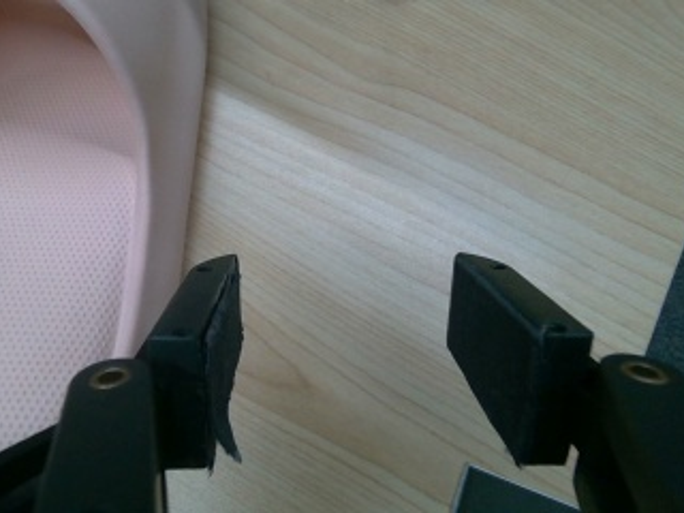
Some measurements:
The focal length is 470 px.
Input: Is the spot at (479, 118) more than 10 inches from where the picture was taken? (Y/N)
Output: N
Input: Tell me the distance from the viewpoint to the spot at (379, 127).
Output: It's about 19.6 centimetres away.
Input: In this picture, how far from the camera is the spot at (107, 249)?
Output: About 14.1 centimetres.
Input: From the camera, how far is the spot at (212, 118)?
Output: 19.0 centimetres.
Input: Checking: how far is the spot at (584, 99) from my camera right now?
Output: The camera is 21.0 centimetres from the spot at (584, 99).
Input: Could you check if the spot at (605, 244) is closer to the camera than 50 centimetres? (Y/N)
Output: Y
